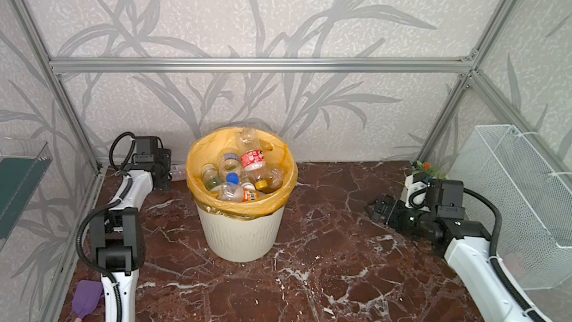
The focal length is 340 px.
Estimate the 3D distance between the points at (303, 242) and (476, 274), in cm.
53.9
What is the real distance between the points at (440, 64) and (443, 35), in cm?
7.6
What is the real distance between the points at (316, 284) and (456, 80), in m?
0.736
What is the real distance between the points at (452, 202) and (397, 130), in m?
0.594
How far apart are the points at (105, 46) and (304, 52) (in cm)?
55.3
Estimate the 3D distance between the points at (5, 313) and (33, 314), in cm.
10.9
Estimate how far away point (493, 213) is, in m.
0.652
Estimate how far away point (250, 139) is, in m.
0.910
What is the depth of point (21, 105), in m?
0.878
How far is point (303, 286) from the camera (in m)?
0.936
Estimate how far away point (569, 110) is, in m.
0.712
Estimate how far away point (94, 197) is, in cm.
116.3
